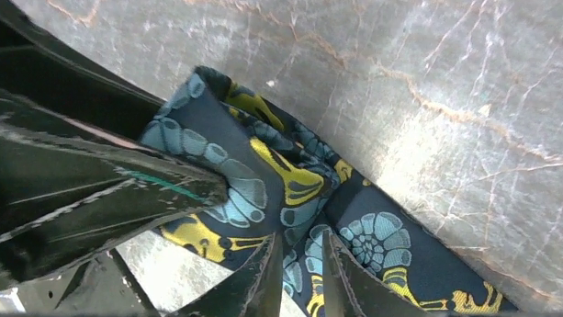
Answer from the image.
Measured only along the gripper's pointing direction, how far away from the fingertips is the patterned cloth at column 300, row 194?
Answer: About 2.1 centimeters, forward only.
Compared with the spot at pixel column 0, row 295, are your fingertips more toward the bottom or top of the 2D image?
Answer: The fingertips are closer to the top edge than the spot at pixel column 0, row 295.
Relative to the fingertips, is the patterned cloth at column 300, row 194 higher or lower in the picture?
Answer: In the picture, the patterned cloth at column 300, row 194 appears higher than the fingertips.
